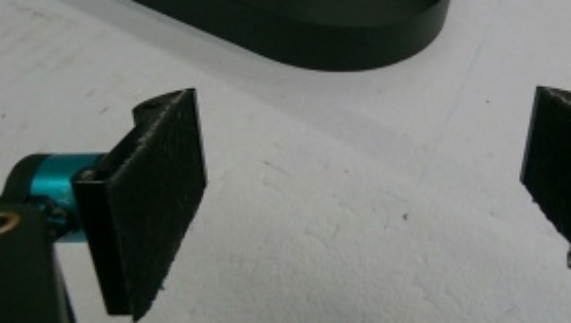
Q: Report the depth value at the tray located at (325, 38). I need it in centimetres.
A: About 22.1 centimetres
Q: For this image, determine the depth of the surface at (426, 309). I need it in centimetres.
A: About 15.9 centimetres
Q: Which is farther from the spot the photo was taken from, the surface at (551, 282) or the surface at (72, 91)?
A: The surface at (72, 91)
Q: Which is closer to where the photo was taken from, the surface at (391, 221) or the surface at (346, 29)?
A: The surface at (391, 221)
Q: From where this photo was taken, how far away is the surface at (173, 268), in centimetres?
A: About 17.2 centimetres
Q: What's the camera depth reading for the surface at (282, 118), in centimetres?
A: About 21.7 centimetres
